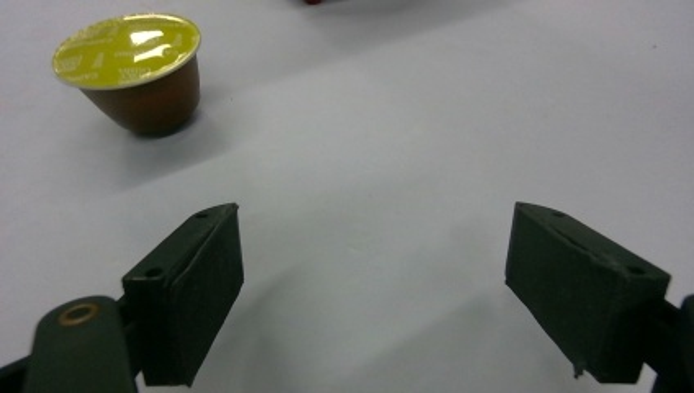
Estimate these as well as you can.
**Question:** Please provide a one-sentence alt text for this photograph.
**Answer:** A small brown capsule with a yellow-green lid rests on a white surface beyond two dark gripper fingers.

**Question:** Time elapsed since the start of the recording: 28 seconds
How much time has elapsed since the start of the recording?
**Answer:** 28 seconds

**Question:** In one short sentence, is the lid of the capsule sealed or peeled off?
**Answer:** The lid of the capsule appears to be sealed.

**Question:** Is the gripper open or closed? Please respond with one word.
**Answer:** Open

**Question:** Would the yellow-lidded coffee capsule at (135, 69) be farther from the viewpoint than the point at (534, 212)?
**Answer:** Yes

